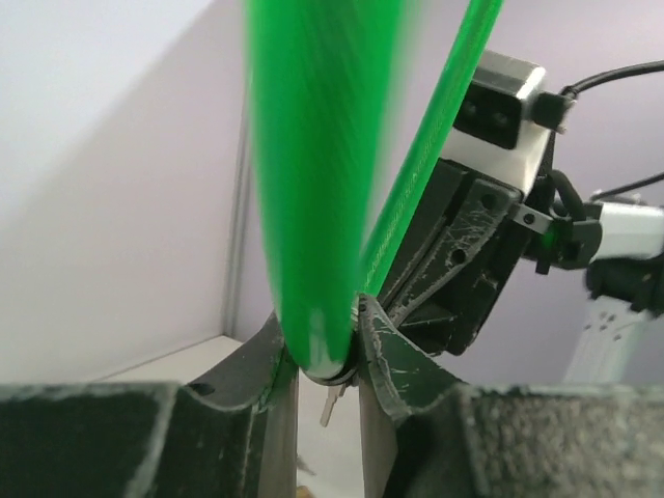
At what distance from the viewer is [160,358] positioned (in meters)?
0.964

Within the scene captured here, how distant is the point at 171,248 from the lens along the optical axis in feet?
3.125

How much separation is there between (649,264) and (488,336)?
41.8 cm

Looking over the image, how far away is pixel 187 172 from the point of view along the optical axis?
946 mm

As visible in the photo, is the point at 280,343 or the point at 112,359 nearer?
the point at 280,343

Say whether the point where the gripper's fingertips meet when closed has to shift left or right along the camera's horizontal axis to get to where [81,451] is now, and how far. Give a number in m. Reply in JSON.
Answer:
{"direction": "left", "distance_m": 0.018}

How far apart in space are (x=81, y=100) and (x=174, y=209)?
0.923 ft

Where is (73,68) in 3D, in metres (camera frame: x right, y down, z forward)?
(-0.401, -0.279, 0.690)

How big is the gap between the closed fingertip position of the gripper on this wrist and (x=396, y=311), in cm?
8.0

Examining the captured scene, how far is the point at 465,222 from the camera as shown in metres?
0.234

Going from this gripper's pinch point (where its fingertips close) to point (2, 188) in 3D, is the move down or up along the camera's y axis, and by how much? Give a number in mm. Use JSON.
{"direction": "up", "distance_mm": 106}

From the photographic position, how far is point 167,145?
883mm

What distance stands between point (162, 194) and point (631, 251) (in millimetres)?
797

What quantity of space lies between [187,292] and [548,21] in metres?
0.907

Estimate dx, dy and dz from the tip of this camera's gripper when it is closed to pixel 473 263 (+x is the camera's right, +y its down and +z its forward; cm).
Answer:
(7.7, -1.1, 9.2)

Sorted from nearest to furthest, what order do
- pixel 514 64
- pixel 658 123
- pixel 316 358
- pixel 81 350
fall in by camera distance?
pixel 316 358 → pixel 514 64 → pixel 658 123 → pixel 81 350

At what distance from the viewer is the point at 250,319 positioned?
114.0cm

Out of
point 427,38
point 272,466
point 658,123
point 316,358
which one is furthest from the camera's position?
point 427,38

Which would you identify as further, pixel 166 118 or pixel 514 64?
pixel 166 118

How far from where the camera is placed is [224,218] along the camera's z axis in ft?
3.539

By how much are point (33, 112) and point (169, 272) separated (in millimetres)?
404

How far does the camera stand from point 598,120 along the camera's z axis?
2.501ft

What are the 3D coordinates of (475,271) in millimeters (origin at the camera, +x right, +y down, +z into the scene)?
(78, 12, 242)

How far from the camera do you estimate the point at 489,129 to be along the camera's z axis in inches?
9.56

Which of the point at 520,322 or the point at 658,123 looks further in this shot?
the point at 520,322

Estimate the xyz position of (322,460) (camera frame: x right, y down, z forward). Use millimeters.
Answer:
(-15, 331, 695)

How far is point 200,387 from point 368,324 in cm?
5.1
